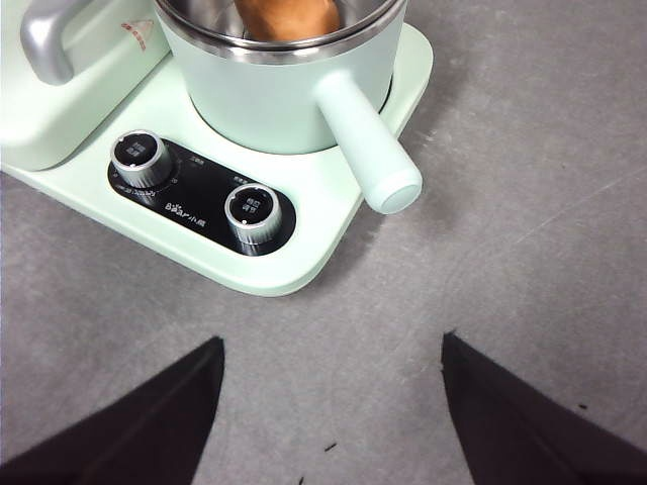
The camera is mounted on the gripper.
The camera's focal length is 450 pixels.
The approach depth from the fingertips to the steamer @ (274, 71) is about 16 cm.
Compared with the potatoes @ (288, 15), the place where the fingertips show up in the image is lower.
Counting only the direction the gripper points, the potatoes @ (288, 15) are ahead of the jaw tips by 20 cm.
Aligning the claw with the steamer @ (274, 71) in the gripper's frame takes 3 cm to the left and 7 cm up.
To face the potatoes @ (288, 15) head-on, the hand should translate 3 cm to the left and 10 cm up.
